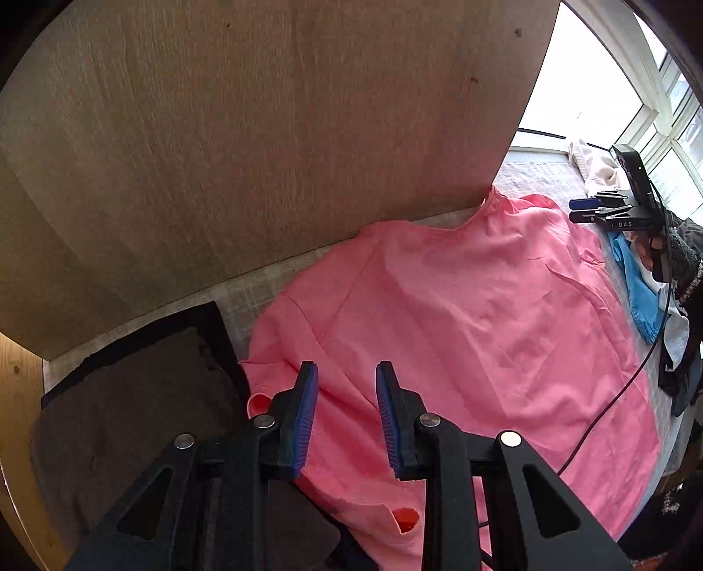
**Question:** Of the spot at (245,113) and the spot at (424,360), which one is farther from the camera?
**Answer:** The spot at (424,360).

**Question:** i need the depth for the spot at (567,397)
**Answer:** 7.5 inches.

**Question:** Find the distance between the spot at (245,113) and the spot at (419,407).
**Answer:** 6.0 inches.

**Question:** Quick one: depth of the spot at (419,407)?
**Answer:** 3.4 inches.

